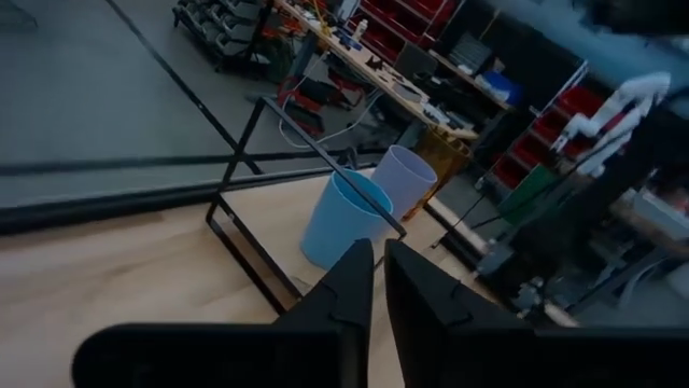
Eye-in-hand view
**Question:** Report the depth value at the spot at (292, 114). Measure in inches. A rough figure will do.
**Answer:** The spot at (292, 114) sits about 114 inches away.

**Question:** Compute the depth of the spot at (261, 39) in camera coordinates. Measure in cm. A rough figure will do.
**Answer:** Depth: 308 centimeters.

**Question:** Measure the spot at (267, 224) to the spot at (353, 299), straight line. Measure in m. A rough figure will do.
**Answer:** Close to 0.37 meters.

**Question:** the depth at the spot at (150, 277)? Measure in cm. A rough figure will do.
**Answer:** 34 centimeters, roughly.

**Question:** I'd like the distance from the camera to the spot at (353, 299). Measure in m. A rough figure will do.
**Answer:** The camera is 0.07 meters from the spot at (353, 299).

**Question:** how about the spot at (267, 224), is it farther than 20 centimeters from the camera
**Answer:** yep

